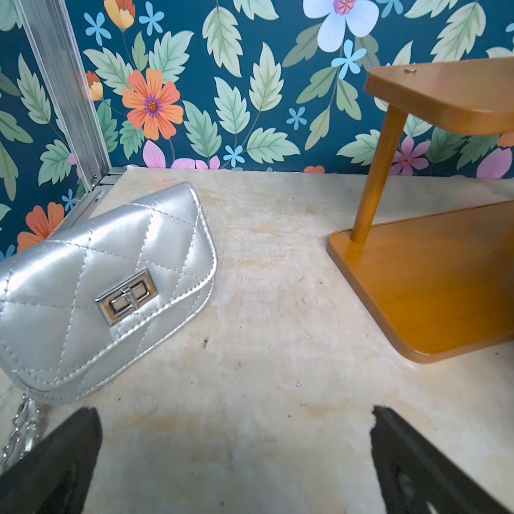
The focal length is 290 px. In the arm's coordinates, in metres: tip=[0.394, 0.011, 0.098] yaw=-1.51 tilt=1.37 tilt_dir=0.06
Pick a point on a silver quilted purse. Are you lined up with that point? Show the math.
Silver quilted purse: at (91, 289)
Going straight down, the gripper lands at: (243, 499)
Gap right in the image ≈ -0.085 m
Gap up in the image ≈ 0.073 m
Image right, in the arm's axes = (cos(yaw), sin(yaw)) = (cos(-1.51), sin(-1.51)) = (0.061, -0.998)
Image up, in the arm's axes = (-sin(yaw), cos(yaw)) = (0.998, 0.061)
Move = gap right × image right + gap up × image up = -0.085 × (0.061, -0.998) + 0.073 × (0.998, 0.061) = (0.068, 0.089) m
New position = tip + move = (0.394, 0.011) + (0.068, 0.089) = (0.462, 0.100) m
Distance to move = √(0.068² + 0.089²) = 0.112 m
Lined up (within 0.02 m)? 0.112 ≥ 0.02, so no
